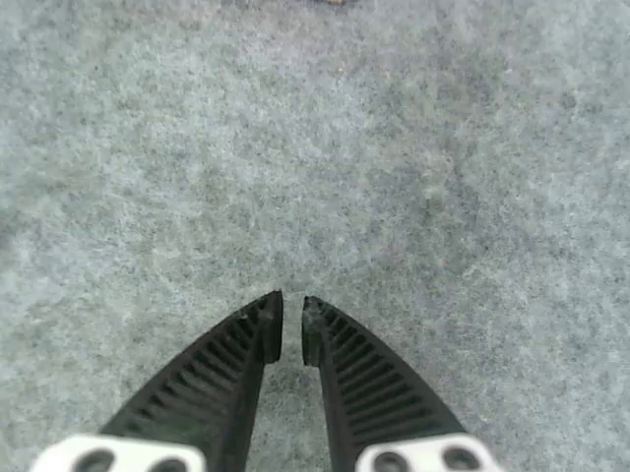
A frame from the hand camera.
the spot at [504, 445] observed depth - 14.6 cm
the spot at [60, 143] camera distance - 13.4 cm
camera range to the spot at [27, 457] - 12.4 cm
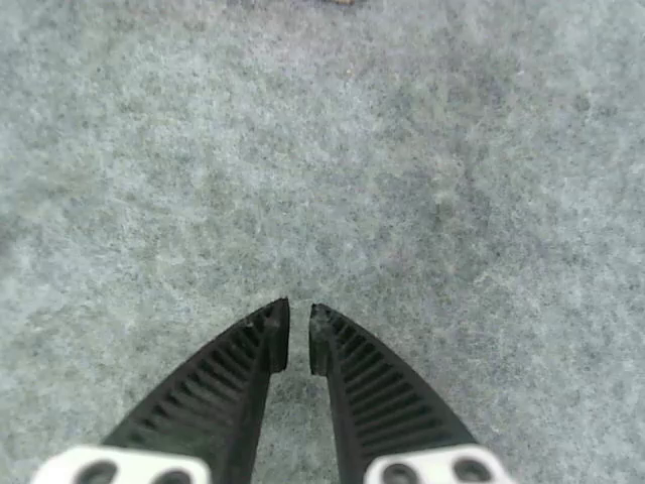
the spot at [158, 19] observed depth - 14.2 cm
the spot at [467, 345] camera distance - 14.7 cm
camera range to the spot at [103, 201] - 13.4 cm
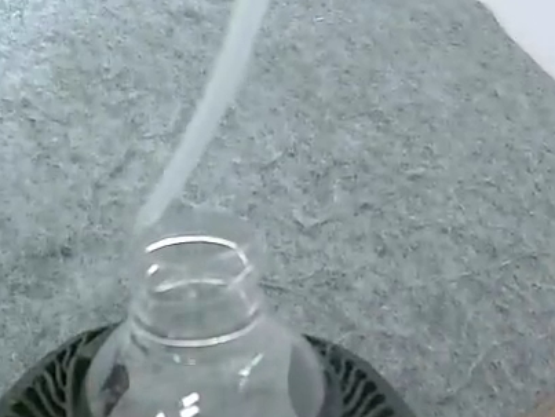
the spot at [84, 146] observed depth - 28.1 cm
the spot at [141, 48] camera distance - 33.5 cm
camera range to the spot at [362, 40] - 41.3 cm
